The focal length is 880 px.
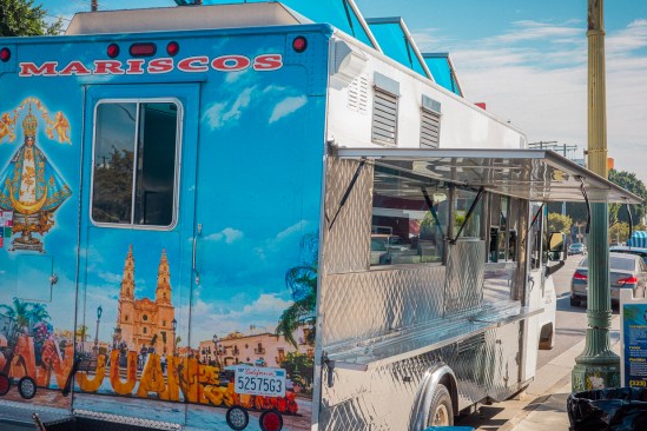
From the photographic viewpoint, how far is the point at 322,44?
5.21 meters

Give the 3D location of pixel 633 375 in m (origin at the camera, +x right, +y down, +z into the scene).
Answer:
(3.41, 1.76, 9.74)

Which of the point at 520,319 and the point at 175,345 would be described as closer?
the point at 175,345

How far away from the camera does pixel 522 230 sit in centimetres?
1003

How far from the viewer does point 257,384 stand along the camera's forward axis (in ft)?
17.0

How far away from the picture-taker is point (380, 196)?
6.14 metres

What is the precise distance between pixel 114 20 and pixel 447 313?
3.71 meters

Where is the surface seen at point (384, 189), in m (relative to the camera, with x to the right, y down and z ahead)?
(0.43, -0.19, 6.23)

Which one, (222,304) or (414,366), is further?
(414,366)

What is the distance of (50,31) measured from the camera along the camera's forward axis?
82.2 feet

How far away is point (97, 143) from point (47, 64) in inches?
26.6

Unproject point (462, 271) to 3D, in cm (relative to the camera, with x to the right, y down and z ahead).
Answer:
(127, 51, 810)

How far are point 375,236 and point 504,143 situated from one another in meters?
3.73

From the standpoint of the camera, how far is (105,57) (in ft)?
18.6

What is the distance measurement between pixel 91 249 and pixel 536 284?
631cm

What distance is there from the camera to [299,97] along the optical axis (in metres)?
5.24

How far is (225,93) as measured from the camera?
17.8ft

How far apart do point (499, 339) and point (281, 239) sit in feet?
13.8

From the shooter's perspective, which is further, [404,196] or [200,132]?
[404,196]

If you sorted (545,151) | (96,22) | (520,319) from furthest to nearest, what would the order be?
(520,319), (96,22), (545,151)

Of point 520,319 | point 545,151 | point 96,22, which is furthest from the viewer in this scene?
point 520,319

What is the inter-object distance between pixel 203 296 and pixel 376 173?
1499 millimetres

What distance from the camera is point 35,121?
584 centimetres
